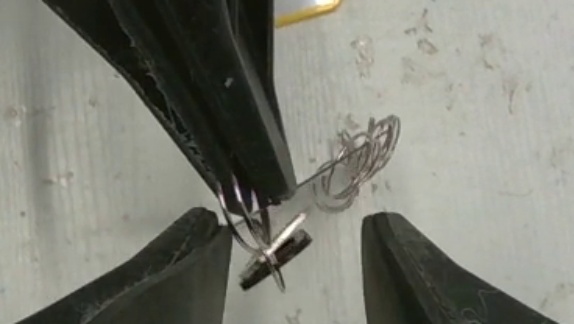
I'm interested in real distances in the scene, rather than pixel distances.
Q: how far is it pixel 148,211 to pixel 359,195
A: Roughly 3.8 inches.
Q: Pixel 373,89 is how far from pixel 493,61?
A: Roughly 2.5 inches.
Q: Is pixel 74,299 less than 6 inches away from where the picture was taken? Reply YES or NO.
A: YES.
